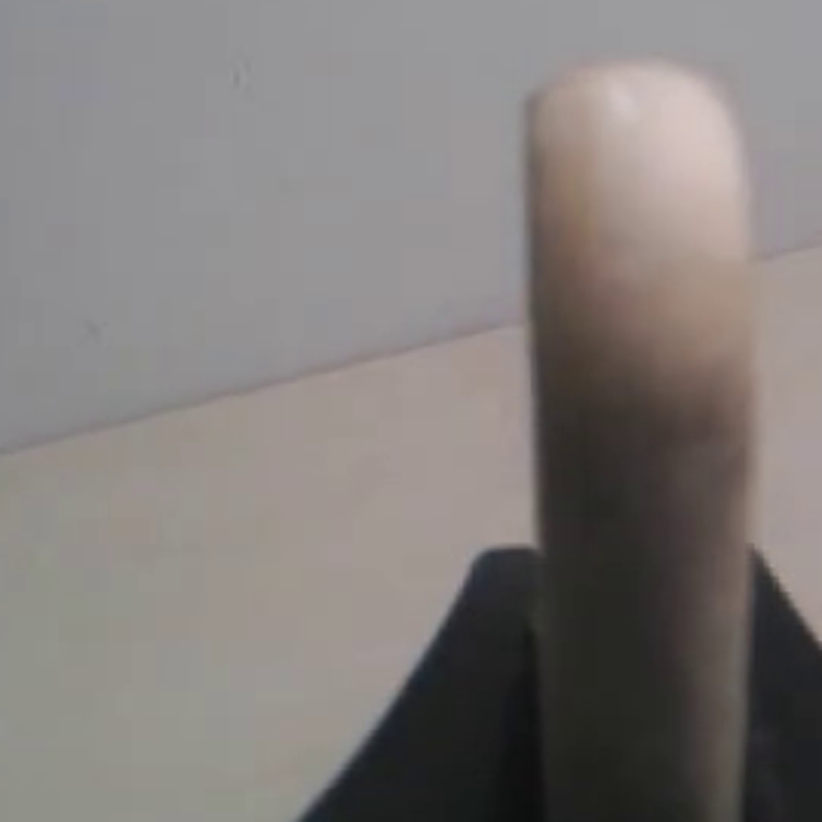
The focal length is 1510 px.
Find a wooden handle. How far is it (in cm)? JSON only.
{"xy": [642, 268], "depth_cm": 7.3}
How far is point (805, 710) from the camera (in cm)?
9.0
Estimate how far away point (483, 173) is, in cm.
54.9
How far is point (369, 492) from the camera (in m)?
0.516
